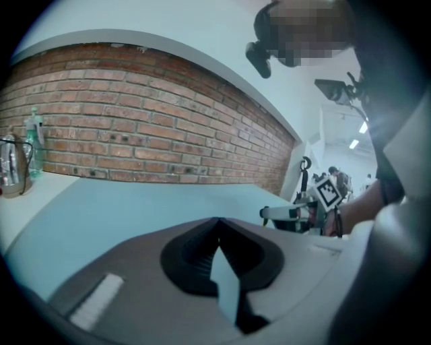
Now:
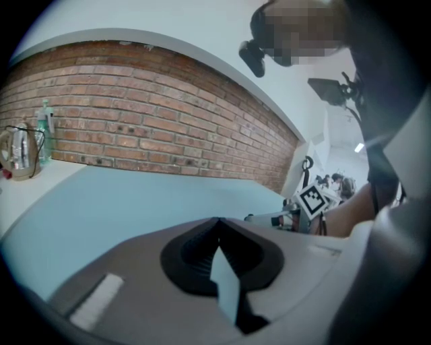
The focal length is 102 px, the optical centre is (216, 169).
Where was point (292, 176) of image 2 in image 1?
[290, 177]
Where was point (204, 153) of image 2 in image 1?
[203, 160]
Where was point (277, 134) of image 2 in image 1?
[275, 136]
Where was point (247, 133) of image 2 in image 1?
[246, 137]
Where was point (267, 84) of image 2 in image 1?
[265, 86]
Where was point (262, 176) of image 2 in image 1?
[261, 179]
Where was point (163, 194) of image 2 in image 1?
[163, 207]
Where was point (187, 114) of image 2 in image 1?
[184, 120]
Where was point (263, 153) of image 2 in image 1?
[262, 156]
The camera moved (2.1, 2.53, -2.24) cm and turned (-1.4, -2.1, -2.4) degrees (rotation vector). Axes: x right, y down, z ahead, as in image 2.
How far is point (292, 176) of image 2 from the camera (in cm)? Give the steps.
Same point in image 1: (290, 177)
Lens distortion: too large to triangulate
Depth by eye ≈ 130.6 cm
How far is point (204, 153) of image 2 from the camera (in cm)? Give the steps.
Same point in image 1: (203, 160)
Lens distortion: small
Corrected for the turn = (203, 160) rotated by (1.4, 2.1, 2.4) degrees = (207, 157)
Parallax in y = 157 − 153 = 4 px, too small to triangulate
Depth by eye ≈ 61.7 cm
